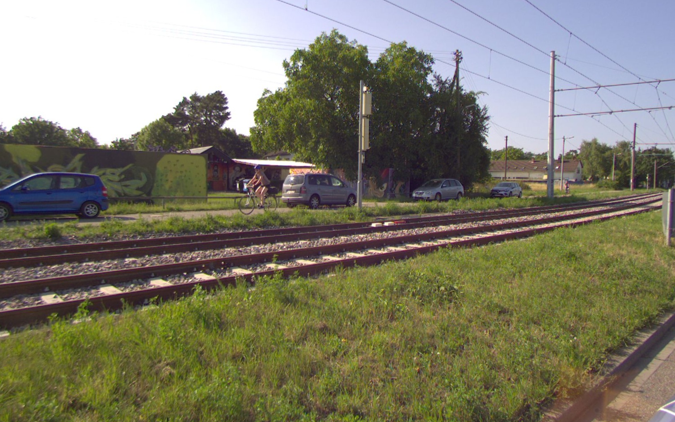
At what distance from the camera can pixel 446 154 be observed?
36935mm

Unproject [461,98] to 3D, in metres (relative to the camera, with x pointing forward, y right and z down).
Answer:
(37.24, 10.36, -9.09)

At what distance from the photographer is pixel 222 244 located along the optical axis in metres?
8.92

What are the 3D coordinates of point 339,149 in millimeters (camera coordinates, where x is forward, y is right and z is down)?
(33955, 134, -4519)

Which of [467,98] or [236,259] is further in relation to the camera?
[467,98]

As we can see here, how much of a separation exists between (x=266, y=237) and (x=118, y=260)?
14.4 ft

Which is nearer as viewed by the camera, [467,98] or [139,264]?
[139,264]

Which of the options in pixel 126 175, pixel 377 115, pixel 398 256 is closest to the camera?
pixel 398 256

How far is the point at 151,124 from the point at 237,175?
2118 centimetres

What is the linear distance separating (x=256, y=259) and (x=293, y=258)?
2.42 ft

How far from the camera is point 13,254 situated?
25.3ft

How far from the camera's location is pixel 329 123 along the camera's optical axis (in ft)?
106

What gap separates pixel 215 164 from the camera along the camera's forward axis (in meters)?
51.5

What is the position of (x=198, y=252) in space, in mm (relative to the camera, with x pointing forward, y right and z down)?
(7996, -2531, 722)

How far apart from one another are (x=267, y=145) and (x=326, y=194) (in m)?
18.9

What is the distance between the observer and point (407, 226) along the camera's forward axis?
13.3 metres

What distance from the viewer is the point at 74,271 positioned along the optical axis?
617 centimetres

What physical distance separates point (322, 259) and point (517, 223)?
9.08 meters

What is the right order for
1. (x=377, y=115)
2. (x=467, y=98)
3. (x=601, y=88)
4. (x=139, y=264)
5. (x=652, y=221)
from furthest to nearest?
(x=467, y=98)
(x=377, y=115)
(x=601, y=88)
(x=652, y=221)
(x=139, y=264)

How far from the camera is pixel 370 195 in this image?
36809 millimetres

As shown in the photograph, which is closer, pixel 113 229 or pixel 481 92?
pixel 113 229

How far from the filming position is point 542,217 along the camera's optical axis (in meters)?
17.9

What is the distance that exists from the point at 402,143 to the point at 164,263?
1181 inches
